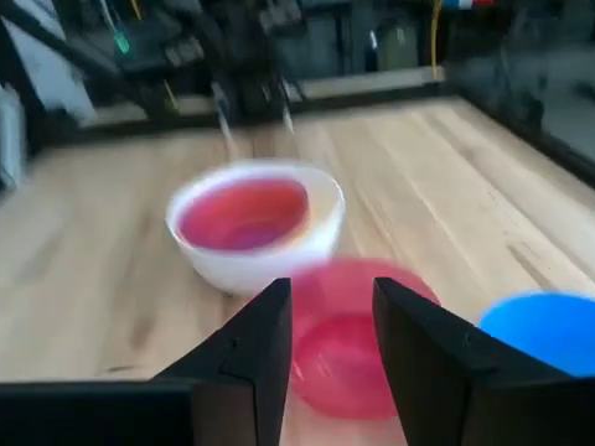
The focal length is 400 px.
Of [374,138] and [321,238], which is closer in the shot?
[321,238]

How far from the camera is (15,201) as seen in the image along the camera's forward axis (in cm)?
53.7

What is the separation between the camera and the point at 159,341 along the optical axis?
0.317 metres

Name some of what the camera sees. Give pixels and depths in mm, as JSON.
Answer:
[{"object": "pink bowl", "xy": [339, 353], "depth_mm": 291}]

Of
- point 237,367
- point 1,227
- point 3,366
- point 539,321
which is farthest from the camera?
point 1,227

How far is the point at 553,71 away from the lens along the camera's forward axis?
3.406 meters

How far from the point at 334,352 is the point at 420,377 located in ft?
0.745

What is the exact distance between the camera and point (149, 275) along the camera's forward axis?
0.386 metres

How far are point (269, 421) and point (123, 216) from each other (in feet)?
1.512

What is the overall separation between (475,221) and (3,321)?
1.490ft

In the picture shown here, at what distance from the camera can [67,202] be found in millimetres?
522

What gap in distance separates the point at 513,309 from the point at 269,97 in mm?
536

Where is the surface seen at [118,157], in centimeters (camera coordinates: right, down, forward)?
(-28.0, -10.2, 63.0)

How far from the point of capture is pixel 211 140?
2.155 ft

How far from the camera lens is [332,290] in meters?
0.316

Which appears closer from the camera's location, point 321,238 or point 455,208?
point 321,238

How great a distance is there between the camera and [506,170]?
49.5 cm

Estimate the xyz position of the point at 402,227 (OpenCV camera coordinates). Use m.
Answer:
(0.108, 0.005, 0.416)
